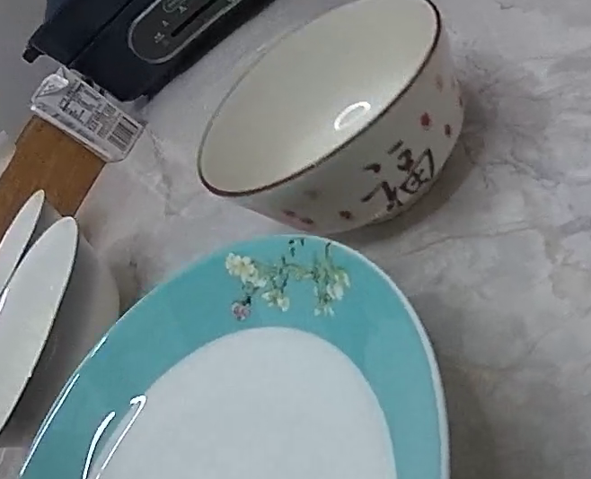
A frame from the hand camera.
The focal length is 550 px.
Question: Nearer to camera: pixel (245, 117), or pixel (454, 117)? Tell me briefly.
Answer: Between pixel (454, 117) and pixel (245, 117), the nearer to the camera turns out to be pixel (454, 117).

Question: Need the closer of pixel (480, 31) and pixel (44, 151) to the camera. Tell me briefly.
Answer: Of pixel (480, 31) and pixel (44, 151), the camera is closer to pixel (480, 31).

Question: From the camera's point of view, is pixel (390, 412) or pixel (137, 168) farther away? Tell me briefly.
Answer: Of pixel (137, 168) and pixel (390, 412), the more remote from the camera is pixel (137, 168).

